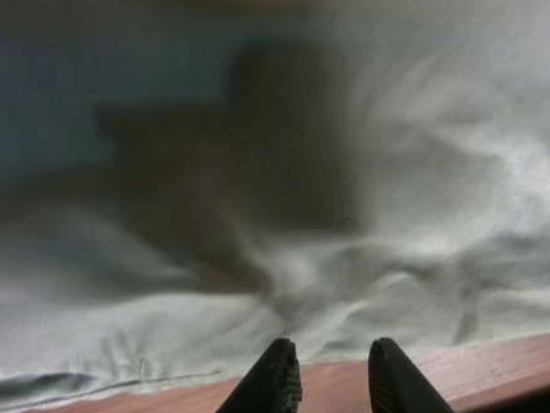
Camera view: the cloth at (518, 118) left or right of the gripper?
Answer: Looks like right.
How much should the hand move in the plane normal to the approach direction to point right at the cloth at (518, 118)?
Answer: The gripper should go 3.9 cm right and 5.2 cm up.
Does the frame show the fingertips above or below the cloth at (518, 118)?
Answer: The fingertips appear below the cloth at (518, 118) in the frame.
